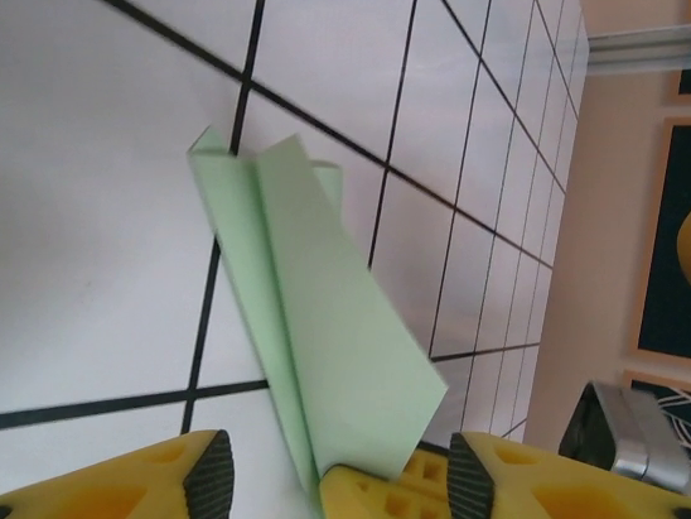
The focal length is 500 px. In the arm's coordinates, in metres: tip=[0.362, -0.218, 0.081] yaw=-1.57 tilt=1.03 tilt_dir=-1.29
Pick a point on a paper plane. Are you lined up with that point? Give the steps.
Paper plane: at (322, 332)
Spot straight below the gripper: (110, 370)
Error right in the image ≈ 0.070 m
Error up in the image ≈ -0.007 m (as if seen from straight overhead; perspective puts the point's pixel above the landing spot)
Image right, in the arm's axes = (cos(yaw), sin(yaw)) = (cos(-1.57), sin(-1.57)) = (0.001, -1.000)
Image up, in the arm's axes = (-sin(yaw), cos(yaw)) = (1.000, 0.001)
Move = error right × image right + error up × image up = 0.070 × (0.001, -1.000) + (-0.007) × (1.000, 0.001) = (-0.007, -0.070) m
Target = tip + move = (0.362, -0.218) + (-0.007, -0.070) = (0.355, -0.288) m
Distance to move = √((-0.007)² + (-0.070)²) = 0.070 m
Lined up (within 0.02 m)? 0.070 ≥ 0.02, so no
